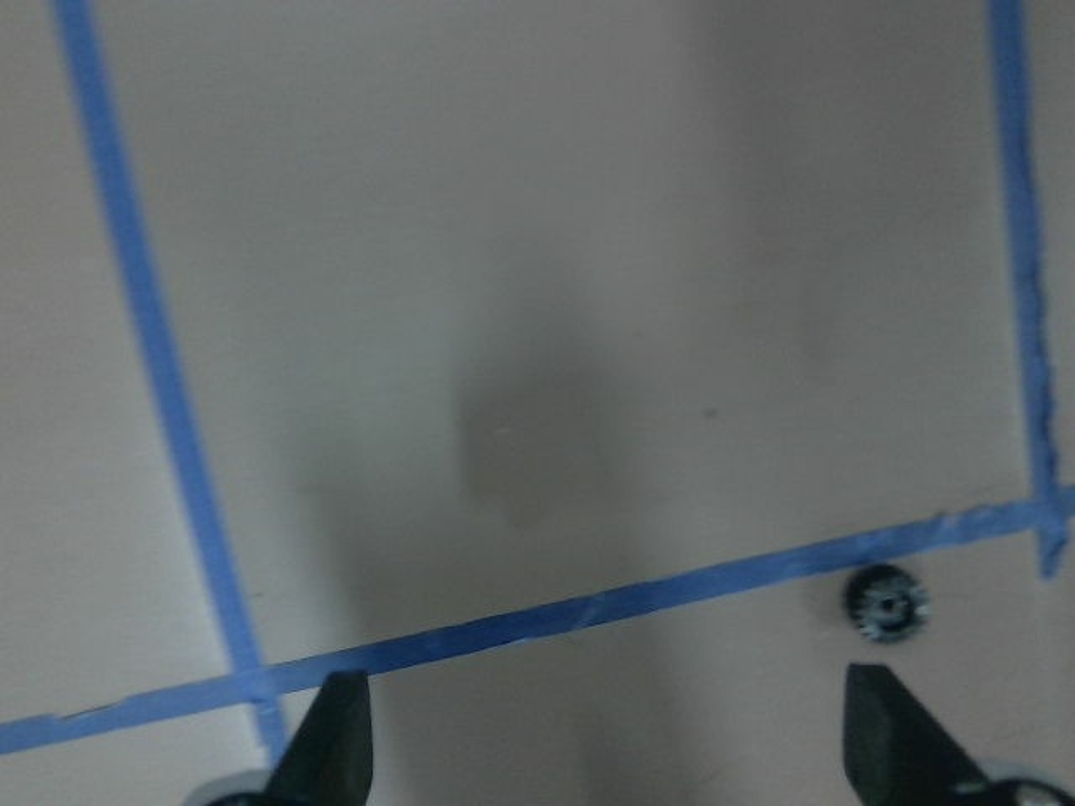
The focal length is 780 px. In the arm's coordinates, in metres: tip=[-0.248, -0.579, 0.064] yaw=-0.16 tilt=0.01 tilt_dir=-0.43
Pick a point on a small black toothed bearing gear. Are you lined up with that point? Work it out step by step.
Small black toothed bearing gear: at (886, 603)
Where the gripper would land: (582, 568)
Offset right in the image ≈ 0.091 m
Offset up in the image ≈ -0.013 m
Image right, in the arm's axes = (cos(yaw), sin(yaw)) = (cos(-0.16), sin(-0.16)) = (0.987, -0.159)
Image up, in the arm's axes = (-sin(yaw), cos(yaw)) = (0.159, 0.987)
Move = offset right · image right + offset up · image up = 0.091 · (0.987, -0.159) + (-0.013) · (0.159, 0.987) = (0.088, -0.027) m
Target = tip + move = (-0.248, -0.579) + (0.088, -0.027) = (-0.160, -0.606) m
Length of the move = √(0.088² + (-0.027)²) = 0.092 m
Lined up (within 0.02 m)? 0.092 ≥ 0.02, so no
